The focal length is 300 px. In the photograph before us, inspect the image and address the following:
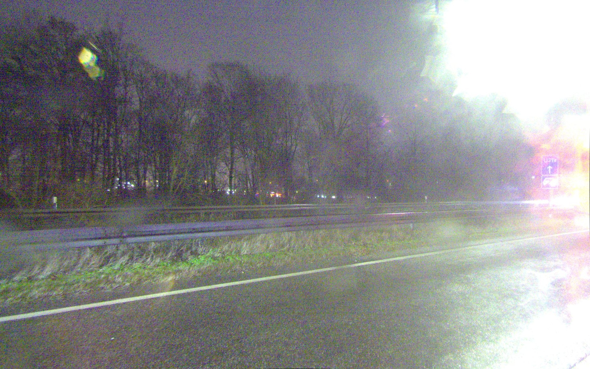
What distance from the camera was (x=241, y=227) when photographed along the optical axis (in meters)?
6.22

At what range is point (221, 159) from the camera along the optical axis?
22330mm

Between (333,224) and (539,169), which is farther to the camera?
(539,169)

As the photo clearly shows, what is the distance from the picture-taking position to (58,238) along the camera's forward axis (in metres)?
4.72

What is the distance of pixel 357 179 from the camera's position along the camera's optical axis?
43.1m

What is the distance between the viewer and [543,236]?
9.14 m

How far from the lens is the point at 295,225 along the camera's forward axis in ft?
22.4

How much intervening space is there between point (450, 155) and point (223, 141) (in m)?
43.4

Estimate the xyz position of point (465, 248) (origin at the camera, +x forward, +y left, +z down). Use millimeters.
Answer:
(7236, -4015, 1418)

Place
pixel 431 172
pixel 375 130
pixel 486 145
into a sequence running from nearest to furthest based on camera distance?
pixel 375 130 → pixel 431 172 → pixel 486 145

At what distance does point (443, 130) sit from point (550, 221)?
54034 millimetres

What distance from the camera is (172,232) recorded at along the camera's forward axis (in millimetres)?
5555

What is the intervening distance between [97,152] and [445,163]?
163ft

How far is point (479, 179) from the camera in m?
35.4

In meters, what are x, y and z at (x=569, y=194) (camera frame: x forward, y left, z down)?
(9.56, -8.59, 0.25)

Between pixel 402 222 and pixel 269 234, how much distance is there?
5.08 meters

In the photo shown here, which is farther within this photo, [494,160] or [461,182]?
[461,182]

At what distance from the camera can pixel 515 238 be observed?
8911 millimetres

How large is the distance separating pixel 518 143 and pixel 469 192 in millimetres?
20306

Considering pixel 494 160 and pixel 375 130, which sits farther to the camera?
pixel 375 130

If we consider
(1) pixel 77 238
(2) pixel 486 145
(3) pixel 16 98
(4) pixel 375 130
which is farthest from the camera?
(2) pixel 486 145

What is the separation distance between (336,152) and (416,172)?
32050 millimetres

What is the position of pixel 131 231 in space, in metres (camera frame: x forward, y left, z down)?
(5.25, 2.89, 0.74)
